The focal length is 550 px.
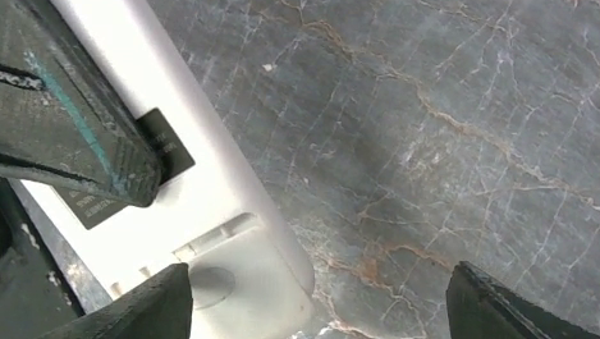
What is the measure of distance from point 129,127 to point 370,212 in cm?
12.5

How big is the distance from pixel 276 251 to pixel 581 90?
0.138m

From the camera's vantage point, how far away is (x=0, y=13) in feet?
0.411

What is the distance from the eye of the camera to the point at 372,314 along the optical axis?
0.748 feet

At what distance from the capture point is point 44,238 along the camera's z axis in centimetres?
31.2

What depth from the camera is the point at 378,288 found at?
0.228 m

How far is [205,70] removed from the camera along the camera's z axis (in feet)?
0.922

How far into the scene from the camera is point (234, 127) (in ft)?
0.883

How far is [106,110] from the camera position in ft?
0.433

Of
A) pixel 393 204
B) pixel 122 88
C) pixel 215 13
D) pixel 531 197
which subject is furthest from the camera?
pixel 215 13

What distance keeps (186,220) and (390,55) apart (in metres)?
0.134

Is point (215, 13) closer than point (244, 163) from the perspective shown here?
No

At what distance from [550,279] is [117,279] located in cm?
15.3

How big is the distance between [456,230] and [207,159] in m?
0.119

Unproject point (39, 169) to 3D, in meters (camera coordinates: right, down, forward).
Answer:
(-0.063, 0.000, 0.136)

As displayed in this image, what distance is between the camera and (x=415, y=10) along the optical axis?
0.239 meters

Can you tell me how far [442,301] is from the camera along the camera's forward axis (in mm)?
217

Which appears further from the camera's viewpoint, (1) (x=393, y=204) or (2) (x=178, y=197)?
(1) (x=393, y=204)

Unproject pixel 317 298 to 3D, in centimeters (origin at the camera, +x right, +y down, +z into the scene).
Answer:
(0.8, 5.7, 23.9)

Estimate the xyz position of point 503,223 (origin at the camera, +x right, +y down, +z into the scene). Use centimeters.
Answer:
(7.9, 2.1, 21.1)

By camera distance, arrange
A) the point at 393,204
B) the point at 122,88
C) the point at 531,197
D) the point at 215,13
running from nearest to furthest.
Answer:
the point at 122,88 → the point at 531,197 → the point at 393,204 → the point at 215,13

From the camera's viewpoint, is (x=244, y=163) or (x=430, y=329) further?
(x=430, y=329)

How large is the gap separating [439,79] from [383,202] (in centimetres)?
5.6
